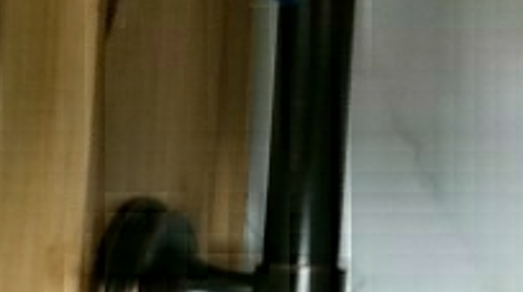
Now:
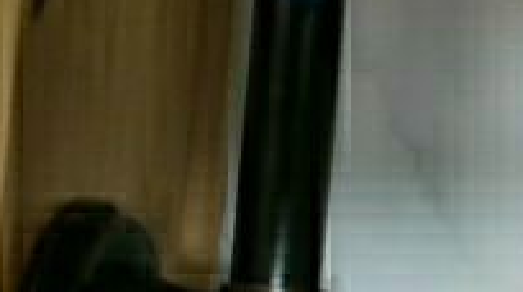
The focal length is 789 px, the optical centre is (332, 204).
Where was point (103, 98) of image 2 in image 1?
[149, 111]
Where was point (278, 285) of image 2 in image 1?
[304, 264]
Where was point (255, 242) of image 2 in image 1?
[282, 229]
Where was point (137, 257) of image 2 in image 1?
[182, 244]
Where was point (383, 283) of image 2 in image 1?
[388, 262]
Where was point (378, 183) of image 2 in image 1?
[382, 174]
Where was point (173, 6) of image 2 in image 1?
[200, 26]
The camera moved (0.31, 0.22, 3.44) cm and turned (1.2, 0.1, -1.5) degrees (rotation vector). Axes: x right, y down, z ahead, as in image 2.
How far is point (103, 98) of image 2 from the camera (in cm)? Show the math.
Same point in image 1: (149, 111)
Lens distortion: small
With the camera's turn undone = (149, 111) rotated by (-1.2, -0.1, 1.5) degrees = (150, 123)
Parallax in x = 150 - 103 = 47 px
Pixels from centre = 150 - 332 = -182 px
Depth = (focal length * move right - pixels from centre * move ahead) / parallax = (789 * 0.31 - (-182) * 3.44) / 47 = (244.59 - (-626.08)) / 47 = 870.67 / 47 = 18.5 cm
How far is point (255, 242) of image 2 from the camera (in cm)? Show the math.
Same point in image 1: (282, 229)
Lens distortion: small
With the camera's turn undone = (282, 229) rotated by (-1.2, -0.1, 1.5) degrees = (280, 244)
Parallax in x = 280 - 255 = 25 px
Pixels from centre = 280 - 332 = -52 px
Depth = (focal length * move right - pixels from centre * move ahead) / parallax = (789 * 0.31 - (-52) * 3.44) / 25 = (244.59 - (-178.88)) / 25 = 423.47 / 25 = 16.9 cm
